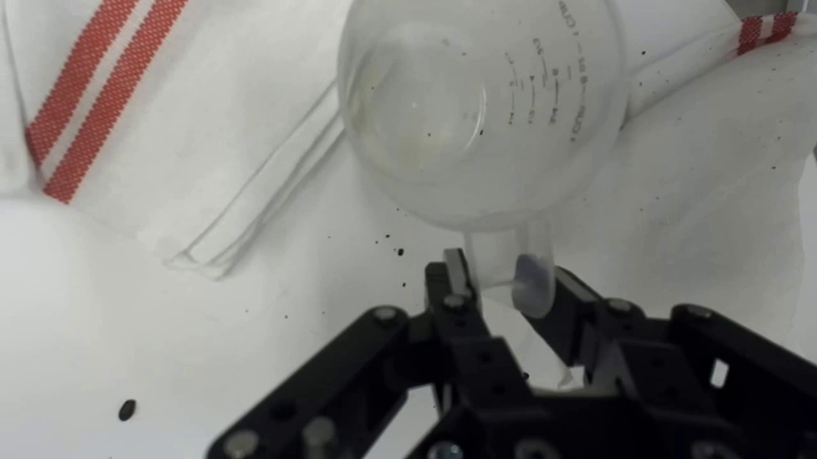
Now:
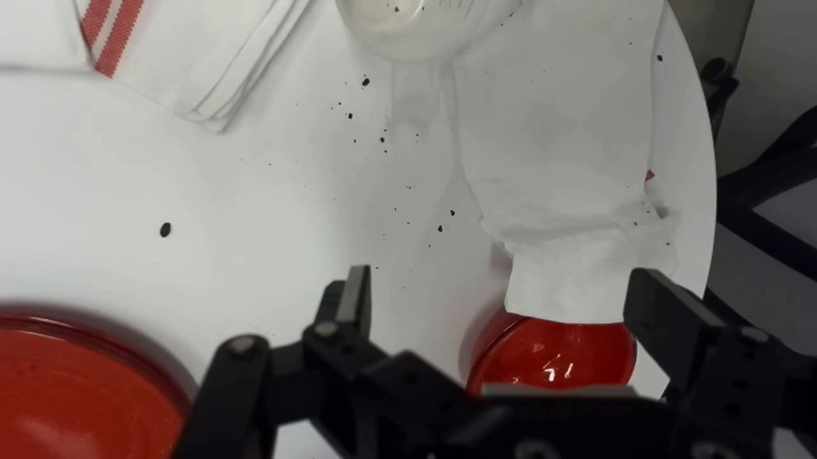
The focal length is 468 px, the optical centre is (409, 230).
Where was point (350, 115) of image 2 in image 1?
[400, 250]
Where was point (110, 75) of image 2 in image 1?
[65, 200]
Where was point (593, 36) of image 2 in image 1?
[729, 158]
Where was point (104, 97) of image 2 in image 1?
[56, 227]
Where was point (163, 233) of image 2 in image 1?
[122, 415]
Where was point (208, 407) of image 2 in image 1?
on the gripper
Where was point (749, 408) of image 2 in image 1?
on the gripper
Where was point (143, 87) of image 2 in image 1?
[113, 217]
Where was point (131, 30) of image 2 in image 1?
[104, 141]
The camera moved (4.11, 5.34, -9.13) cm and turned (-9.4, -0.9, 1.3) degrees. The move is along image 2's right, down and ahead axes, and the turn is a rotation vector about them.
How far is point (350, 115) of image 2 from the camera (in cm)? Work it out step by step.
In image 1: (400, 250)
Lens distortion: small
With the camera's turn undone = (400, 250) rotated by (9.4, 0.9, -1.3) degrees = (407, 173)
Disparity in y = 173 - 115 = 58 px
Pixels from centre = 173 - 230 = -57 px
Depth = (focal length * move down - pixels from centre * move ahead) / disparity = (468 * 5.34 - (-57) * (-9.13)) / 58 = (2499.12 - 520.41) / 58 = 1978.71 / 58 = 34.1 cm
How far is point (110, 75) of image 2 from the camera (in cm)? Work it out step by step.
In image 1: (65, 200)
Lens distortion: small
With the camera's turn undone = (65, 200) rotated by (9.4, 0.9, -1.3) degrees = (67, 130)
Disparity in y = 130 - 75 = 55 px
Pixels from centre = 130 - 230 = -100 px
Depth = (focal length * move down - pixels from centre * move ahead) / disparity = (468 * 5.34 - (-100) * (-9.13)) / 55 = (2499.12 - 913) / 55 = 1586.12 / 55 = 28.8 cm
